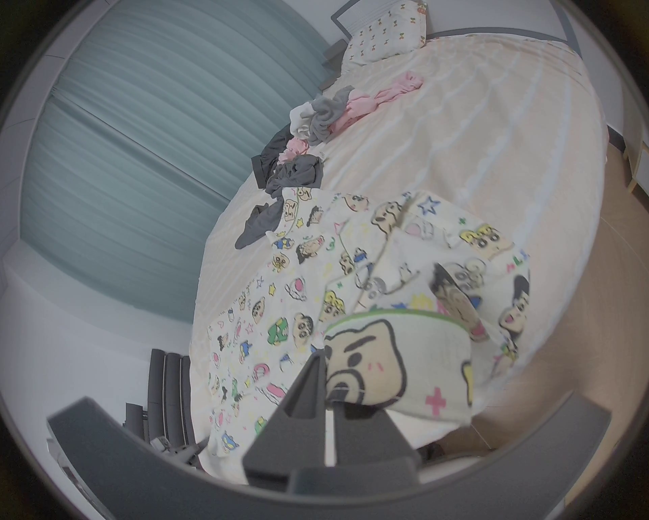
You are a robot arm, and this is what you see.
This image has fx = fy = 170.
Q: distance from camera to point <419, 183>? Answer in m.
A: 0.208 m.
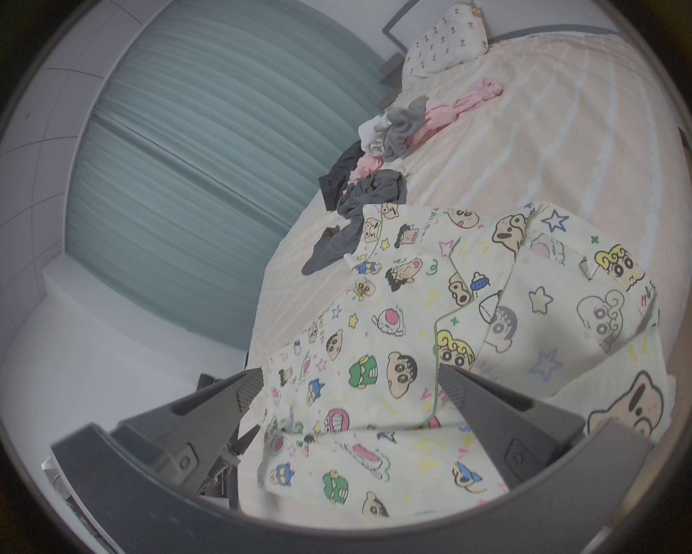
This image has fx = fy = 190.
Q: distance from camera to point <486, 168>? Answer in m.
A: 0.212 m.
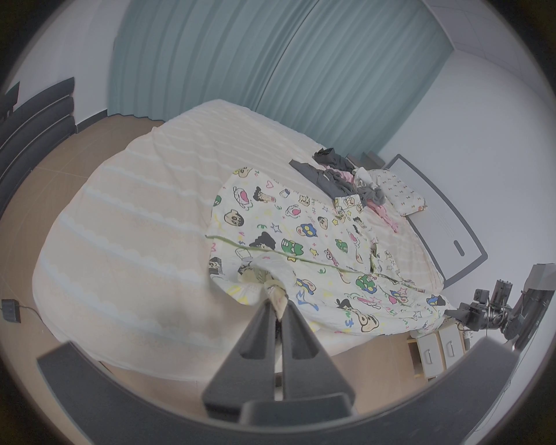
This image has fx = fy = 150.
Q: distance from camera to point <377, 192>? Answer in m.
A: 0.699 m.
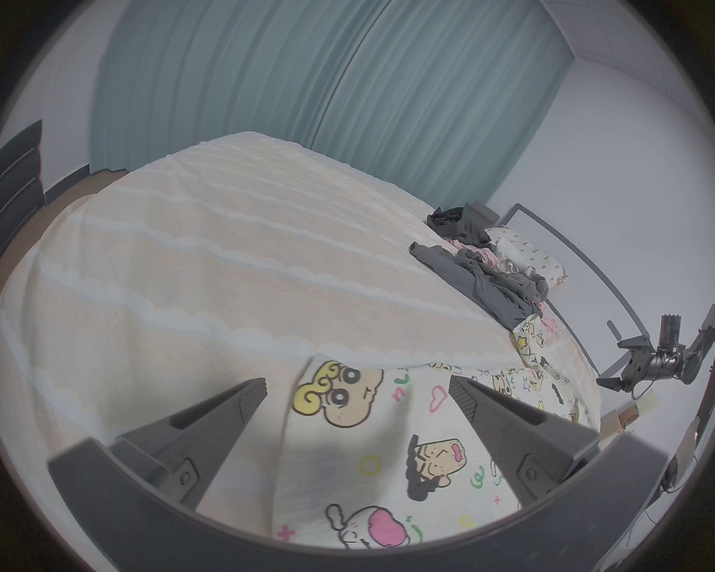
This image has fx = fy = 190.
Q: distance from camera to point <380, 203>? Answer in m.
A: 0.501 m.
